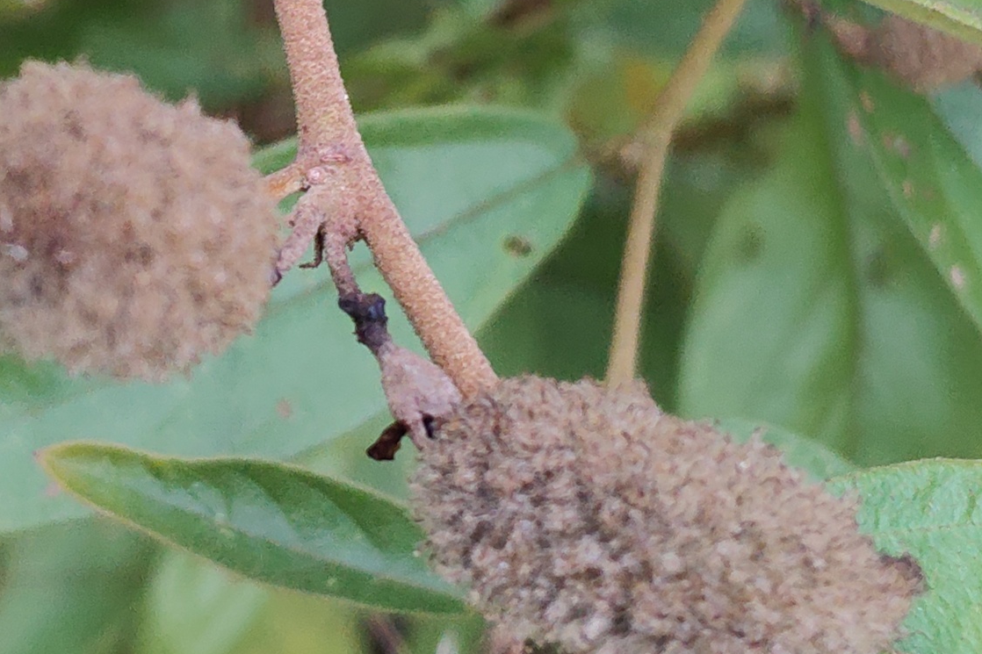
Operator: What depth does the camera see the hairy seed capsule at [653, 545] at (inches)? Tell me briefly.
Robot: It's roughly 3.7 inches from the lens.
